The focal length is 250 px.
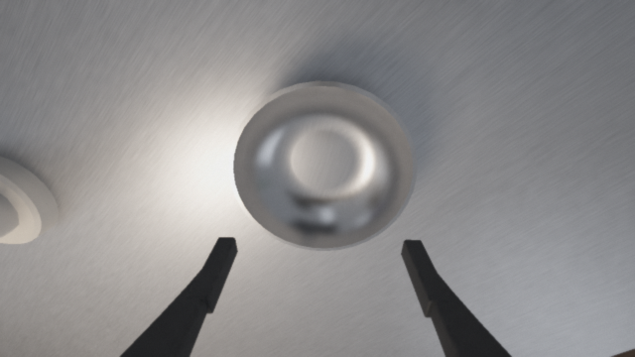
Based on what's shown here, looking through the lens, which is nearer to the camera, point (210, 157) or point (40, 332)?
point (210, 157)

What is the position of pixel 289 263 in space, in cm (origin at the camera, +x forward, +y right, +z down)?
(27.2, -3.1, 9.2)

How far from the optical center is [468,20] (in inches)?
6.59

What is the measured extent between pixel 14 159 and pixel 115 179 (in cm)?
8.8

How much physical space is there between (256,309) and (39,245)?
9.68 inches

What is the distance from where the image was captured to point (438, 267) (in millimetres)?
268

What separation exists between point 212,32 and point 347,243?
0.616 feet

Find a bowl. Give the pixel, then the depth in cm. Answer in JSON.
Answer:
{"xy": [322, 166], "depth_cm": 21.4}

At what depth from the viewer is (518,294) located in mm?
282

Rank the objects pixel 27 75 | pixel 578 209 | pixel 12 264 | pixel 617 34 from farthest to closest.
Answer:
pixel 12 264 > pixel 578 209 > pixel 27 75 > pixel 617 34

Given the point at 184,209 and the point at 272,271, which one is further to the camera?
the point at 272,271

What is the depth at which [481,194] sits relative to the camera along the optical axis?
227 millimetres

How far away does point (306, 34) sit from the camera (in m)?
0.174

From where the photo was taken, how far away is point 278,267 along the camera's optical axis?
27.5 cm

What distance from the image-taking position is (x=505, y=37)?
0.171 meters

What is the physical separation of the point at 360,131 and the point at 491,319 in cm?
29.2

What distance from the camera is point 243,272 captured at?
280mm

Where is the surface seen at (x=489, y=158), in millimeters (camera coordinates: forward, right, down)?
(211, 144, -17)
